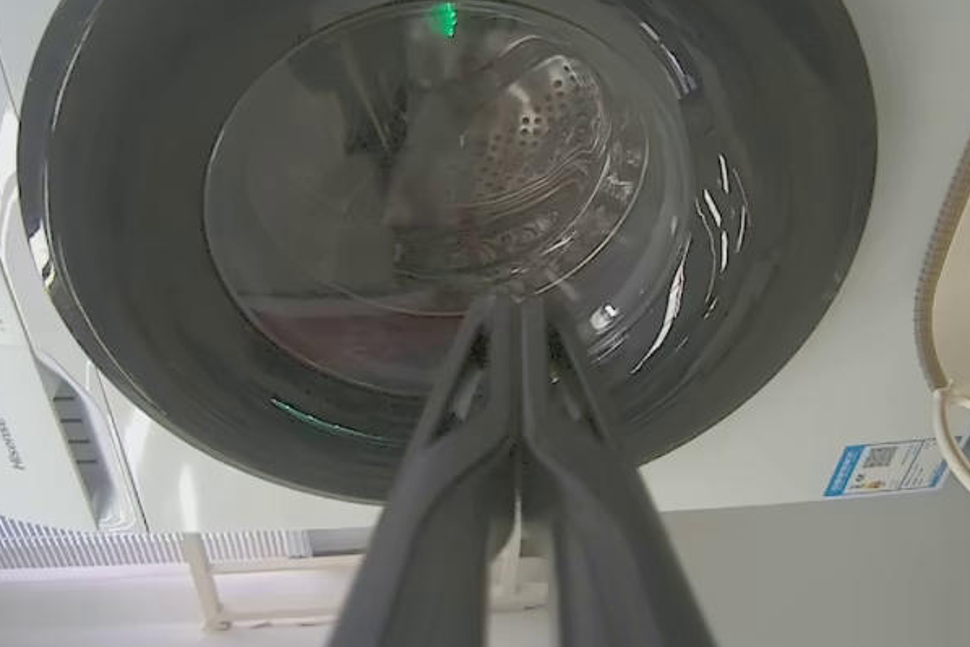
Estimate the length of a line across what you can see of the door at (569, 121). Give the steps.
Real size ≈ 44.3 cm
Endpoints: (41, 195), (870, 80)
Apparent size = √((870 − 41)² + (195 − 80)²) = 837 px
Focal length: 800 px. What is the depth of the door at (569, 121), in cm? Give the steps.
Depth = focal length × real size ÷ apparent size = 800 × 44.3 ÷ 837 = 42.3 cm
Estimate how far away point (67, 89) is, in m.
0.386
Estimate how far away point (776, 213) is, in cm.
47.5
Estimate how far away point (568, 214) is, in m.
0.550
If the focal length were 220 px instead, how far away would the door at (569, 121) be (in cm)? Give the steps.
Depth = focal length × real size ÷ apparent size = 220 × 44.3 ÷ 837 = 11.6 cm
